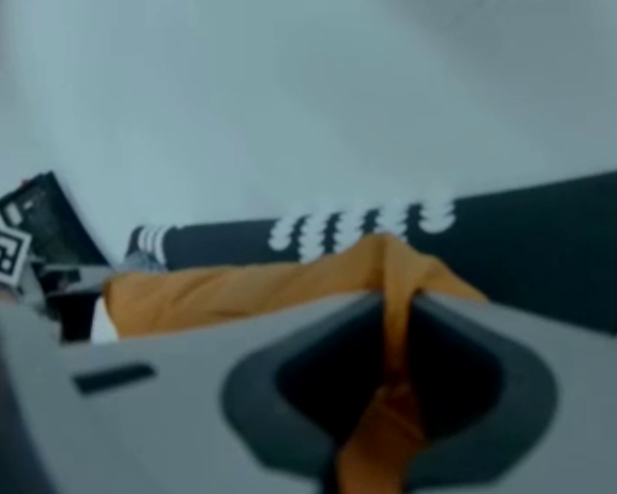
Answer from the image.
Is the point at [171, 105] more remote from the camera than the point at [283, 34]? Yes or no?
yes

Find the distance between the point at [278, 180] and the camera. Answer in centimetres. Tell me briefly.
Looks like 48.1 centimetres.

Is the separation between the point at [187, 107] and the camera under 20 centimetres? Yes or no?
no

